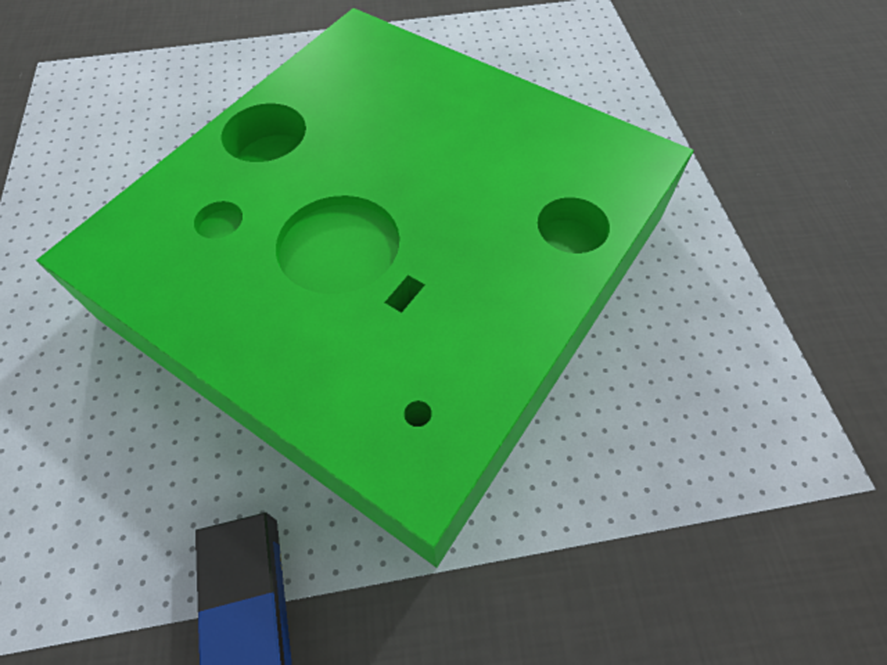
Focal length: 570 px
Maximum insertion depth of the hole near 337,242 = 6 mm
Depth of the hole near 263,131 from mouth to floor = 20 mm
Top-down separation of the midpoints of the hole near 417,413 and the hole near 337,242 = 83 mm
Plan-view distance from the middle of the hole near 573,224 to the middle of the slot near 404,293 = 78 mm
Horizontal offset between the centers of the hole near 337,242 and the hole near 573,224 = 99 mm
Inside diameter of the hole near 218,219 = 21 mm
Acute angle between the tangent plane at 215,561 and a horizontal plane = 0°
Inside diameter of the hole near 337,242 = 51 mm
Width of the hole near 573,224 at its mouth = 30 mm
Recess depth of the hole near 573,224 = 15 mm
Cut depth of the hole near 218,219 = 6 mm
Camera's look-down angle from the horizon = 61°
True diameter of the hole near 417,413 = 10 mm
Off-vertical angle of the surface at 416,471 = 90°
